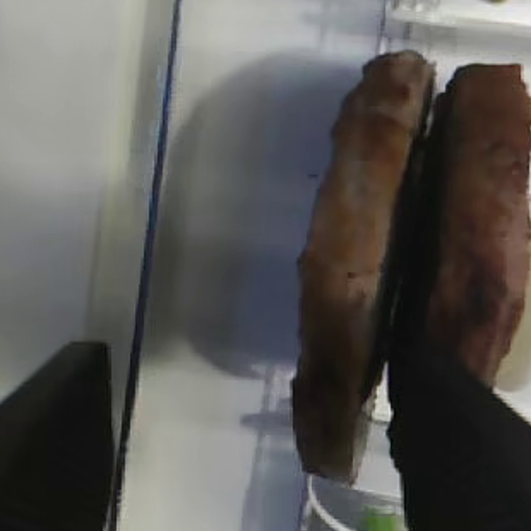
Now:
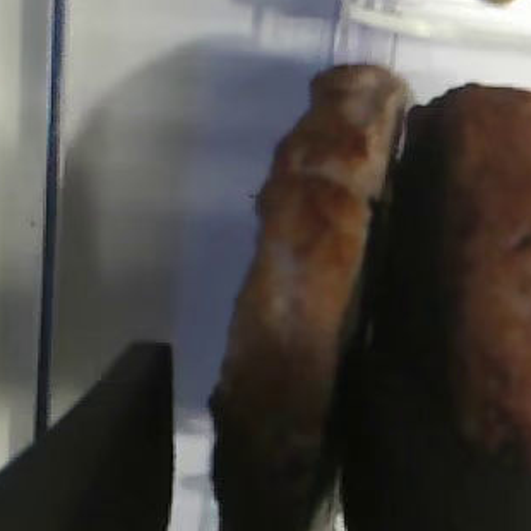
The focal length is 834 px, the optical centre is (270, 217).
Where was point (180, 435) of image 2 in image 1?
[241, 380]
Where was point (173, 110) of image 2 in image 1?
[253, 106]
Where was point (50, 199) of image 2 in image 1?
[152, 175]
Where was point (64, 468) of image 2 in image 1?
on the gripper
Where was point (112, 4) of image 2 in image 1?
[211, 23]
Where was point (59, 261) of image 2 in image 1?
[155, 226]
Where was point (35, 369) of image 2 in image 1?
[129, 315]
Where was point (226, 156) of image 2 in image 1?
[293, 144]
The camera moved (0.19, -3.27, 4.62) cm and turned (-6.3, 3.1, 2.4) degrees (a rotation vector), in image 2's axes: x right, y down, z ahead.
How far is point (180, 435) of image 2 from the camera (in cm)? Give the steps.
In image 1: (241, 380)
Lens distortion: small
With the camera's turn undone = (241, 380) rotated by (6.3, -3.1, -2.4) degrees = (201, 289)
Parallax in y = 289 − 435 = -146 px
Pixels from centre = 289 − 217 = 72 px
Depth = (focal length × move down − pixels from centre × move ahead) ÷ parallax = (834 × (-3.27) − 72 × 4.62) ÷ (-146) = (-2727.18 − 332.64) ÷ (-146) = -3059.82 ÷ (-146) = 21.0 cm
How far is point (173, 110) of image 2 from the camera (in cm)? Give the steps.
In image 1: (253, 106)
Lens distortion: small
With the camera's turn undone = (253, 106) rotated by (6.3, -3.1, -2.4) degrees = (200, 12)
Parallax in y = 12 − 110 = -98 px
Pixels from centre = 12 − 217 = -205 px
Depth = (focal length × move down − pixels from centre × move ahead) ÷ parallax = (834 × (-3.27) − (-205) × 4.62) ÷ (-98) = (-2727.18 − (-947.1)) ÷ (-98) = -1780.08 ÷ (-98) = 18.2 cm
